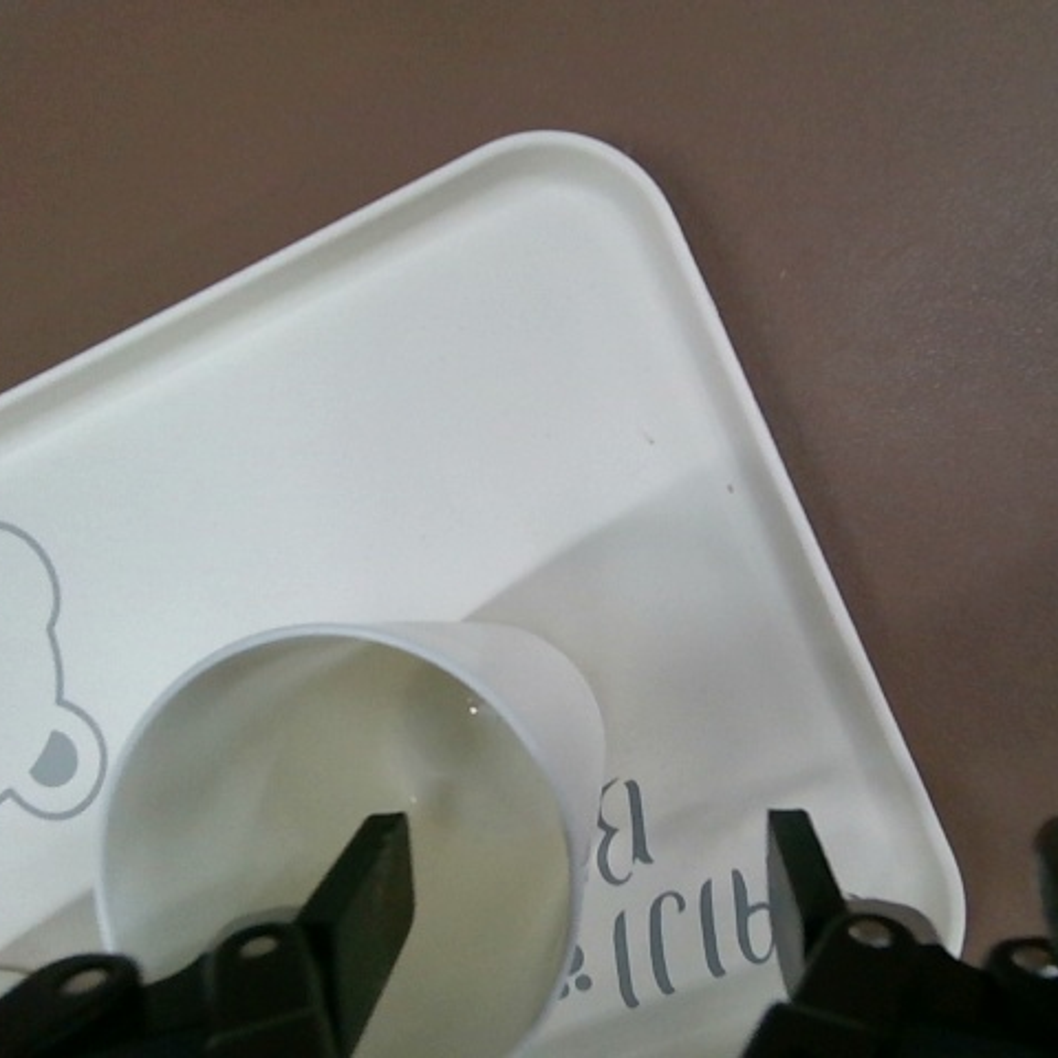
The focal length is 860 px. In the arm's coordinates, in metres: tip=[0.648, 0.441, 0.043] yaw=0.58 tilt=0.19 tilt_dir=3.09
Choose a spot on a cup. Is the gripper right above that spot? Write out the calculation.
Cup: pixel (463, 726)
Where the gripper would land: (597, 822)
Gap right in the image ≈ -0.038 m
Gap up in the image ≈ 0.013 m
Image right, in the arm's axes = (cos(yaw), sin(yaw)) = (cos(0.58), sin(0.58)) = (0.836, 0.548)
Image up, in the arm's axes = (-sin(yaw), cos(yaw)) = (-0.548, 0.836)
Move = gap right × image right + gap up × image up = -0.038 × (0.836, 0.548) + 0.013 × (-0.548, 0.836) = (-0.039, -0.010) m
Target = tip + move = (0.648, 0.441) + (-0.039, -0.010) = (0.609, 0.431) m
Length of the move = √((-0.039)² + (-0.010)²) = 0.040 m
Lined up (within 0.02 m)? 0.040 ≥ 0.02, so no
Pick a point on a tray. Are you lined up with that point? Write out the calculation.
Tray: pixel (468, 406)
Where the gripper would land: (597, 822)
Gap right in the image ≈ -0.037 m
Gap up in the image ≈ 0.091 m
Image right, in the arm's axes = (cos(yaw), sin(yaw)) = (cos(0.58), sin(0.58)) = (0.836, 0.548)
Image up, in the arm's axes = (-sin(yaw), cos(yaw)) = (-0.548, 0.836)
Move = gap right × image right + gap up × image up = -0.037 × (0.836, 0.548) + 0.091 × (-0.548, 0.836) = (-0.081, 0.056) m
Target = tip + move = (0.648, 0.441) + (-0.081, 0.056) = (0.567, 0.497) m
Length of the move = √((-0.081)² + 0.056²) = 0.098 m
Lined up (within 0.02 m)? 0.098 ≥ 0.02, so no
